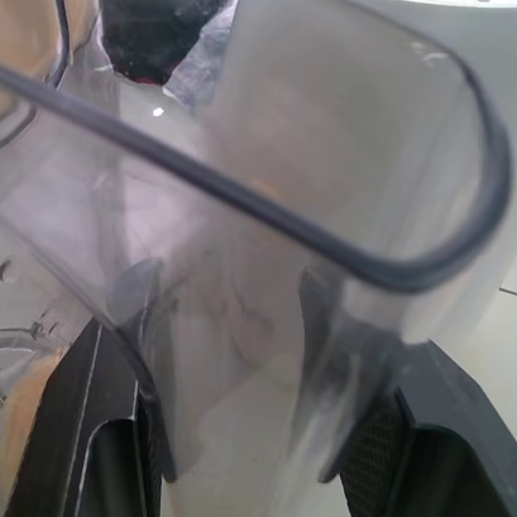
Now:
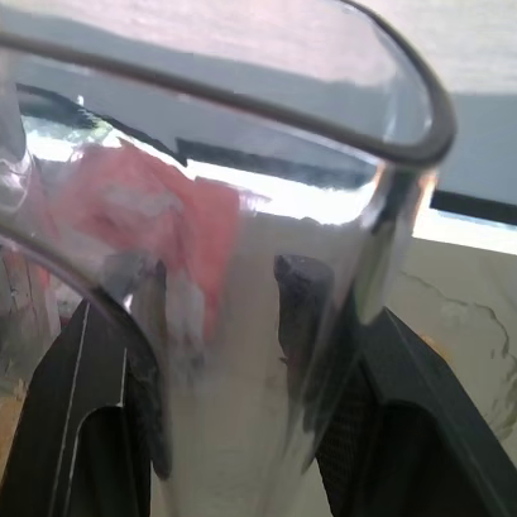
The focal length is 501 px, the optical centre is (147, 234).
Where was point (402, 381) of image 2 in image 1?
on the gripper
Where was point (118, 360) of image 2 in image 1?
on the gripper
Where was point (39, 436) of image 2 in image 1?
on the gripper
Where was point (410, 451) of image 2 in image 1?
on the gripper
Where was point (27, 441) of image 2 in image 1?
on the gripper
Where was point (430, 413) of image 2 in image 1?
on the gripper
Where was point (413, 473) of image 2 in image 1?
on the gripper
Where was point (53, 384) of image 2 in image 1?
on the gripper
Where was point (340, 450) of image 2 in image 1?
on the gripper
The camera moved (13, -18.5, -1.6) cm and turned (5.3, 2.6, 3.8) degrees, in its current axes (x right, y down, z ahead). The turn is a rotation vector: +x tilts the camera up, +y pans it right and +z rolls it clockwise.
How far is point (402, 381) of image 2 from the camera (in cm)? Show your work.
In image 1: it moves with the camera, so can't triangulate
Depth by eye: about 6.5 cm
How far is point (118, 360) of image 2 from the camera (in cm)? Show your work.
In image 1: it moves with the camera, so can't triangulate
Depth by eye: about 6.9 cm
